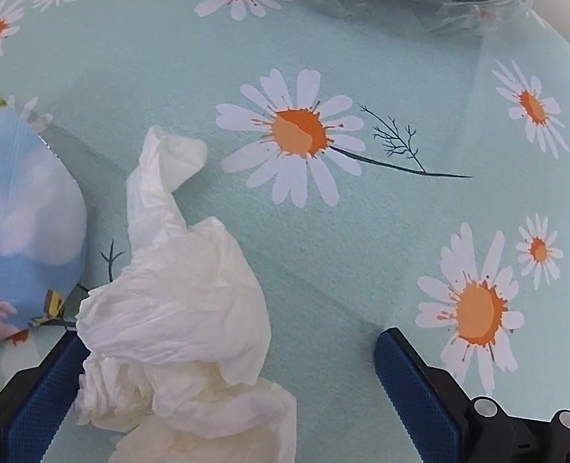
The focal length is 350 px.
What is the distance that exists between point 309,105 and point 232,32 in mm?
53

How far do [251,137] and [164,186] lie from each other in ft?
0.144

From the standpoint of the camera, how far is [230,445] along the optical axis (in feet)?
0.277

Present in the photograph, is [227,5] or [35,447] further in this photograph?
[227,5]

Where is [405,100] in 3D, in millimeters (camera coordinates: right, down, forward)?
(57, -59, 148)

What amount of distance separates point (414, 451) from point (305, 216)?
101 millimetres

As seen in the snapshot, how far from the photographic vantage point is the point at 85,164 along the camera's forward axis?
0.120 meters

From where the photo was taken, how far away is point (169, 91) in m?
0.133

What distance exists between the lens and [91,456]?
0.304ft

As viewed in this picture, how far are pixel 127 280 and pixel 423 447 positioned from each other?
89 mm

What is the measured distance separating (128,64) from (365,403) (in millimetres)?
170

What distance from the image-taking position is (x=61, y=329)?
0.338 ft

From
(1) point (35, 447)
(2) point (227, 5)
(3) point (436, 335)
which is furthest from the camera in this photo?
(2) point (227, 5)

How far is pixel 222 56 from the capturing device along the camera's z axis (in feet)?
0.462

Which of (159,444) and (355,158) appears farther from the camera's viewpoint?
(355,158)

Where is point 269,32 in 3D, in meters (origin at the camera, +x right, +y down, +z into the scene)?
(-0.004, -0.094, 0.148)

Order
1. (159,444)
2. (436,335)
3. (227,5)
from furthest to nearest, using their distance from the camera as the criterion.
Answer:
(227,5), (436,335), (159,444)

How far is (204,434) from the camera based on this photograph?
7.9 cm

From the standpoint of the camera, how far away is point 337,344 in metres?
0.116

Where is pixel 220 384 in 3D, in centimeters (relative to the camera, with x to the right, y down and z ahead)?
(-1.6, 4.0, 8.4)

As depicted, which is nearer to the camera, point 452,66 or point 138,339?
point 138,339

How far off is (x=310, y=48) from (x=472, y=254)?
0.115m

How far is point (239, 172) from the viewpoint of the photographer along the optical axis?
127mm
